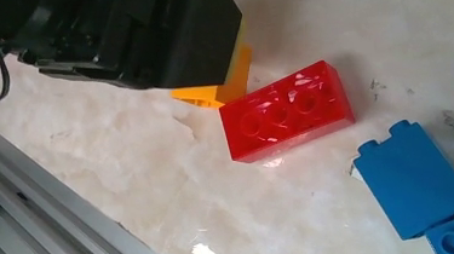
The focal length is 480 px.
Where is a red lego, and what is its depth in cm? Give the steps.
Location: (303, 107)
Endpoints: (226, 137), (343, 89)
Size in the image = √((343 − 226)² + (137 − 89)²) = 126 px
True size ≈ 6.5 cm
Distance = focal length × true size / size in the image = 480 × 6.5 / 126 = 24.8 cm
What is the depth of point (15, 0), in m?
0.182
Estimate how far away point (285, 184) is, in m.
0.260
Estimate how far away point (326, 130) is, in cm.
23.9
